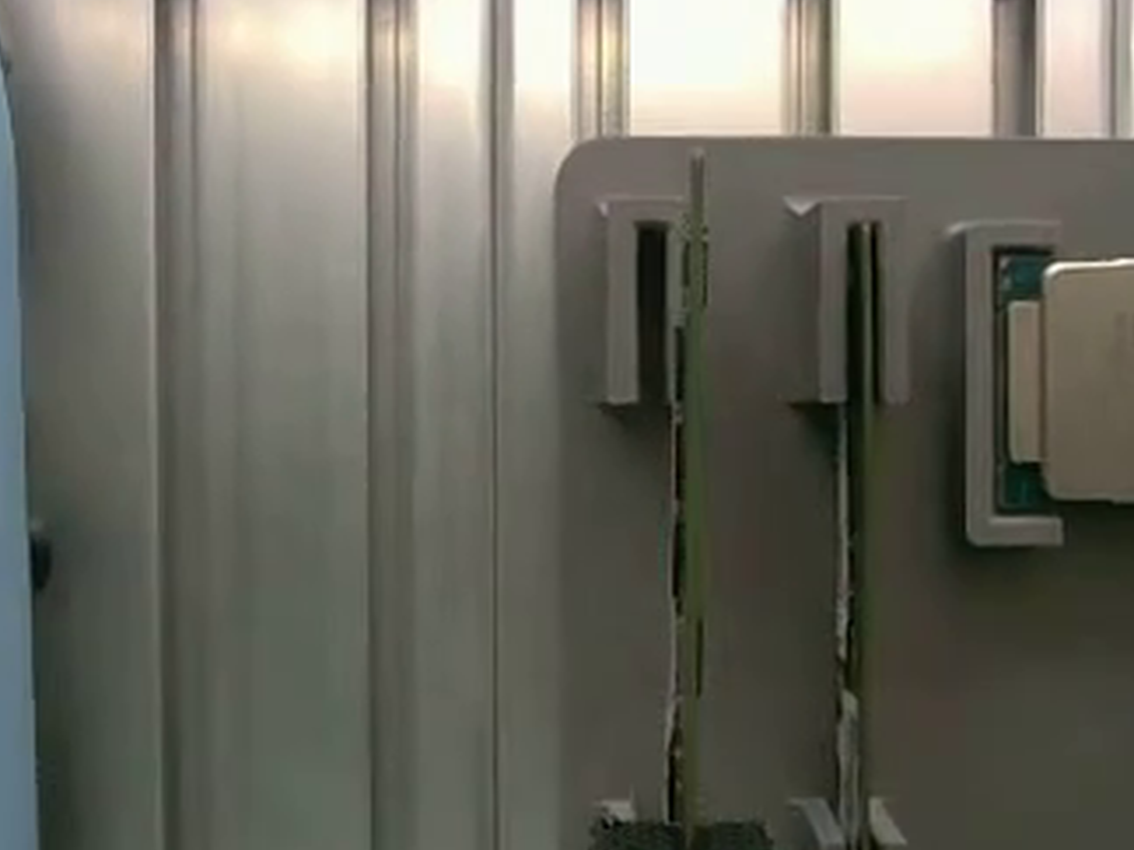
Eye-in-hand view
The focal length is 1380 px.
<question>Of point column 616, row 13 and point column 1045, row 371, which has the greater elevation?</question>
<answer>point column 1045, row 371</answer>
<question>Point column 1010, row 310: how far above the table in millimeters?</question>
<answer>20</answer>
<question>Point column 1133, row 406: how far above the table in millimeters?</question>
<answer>22</answer>
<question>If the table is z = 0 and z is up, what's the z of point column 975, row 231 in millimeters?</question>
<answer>19</answer>
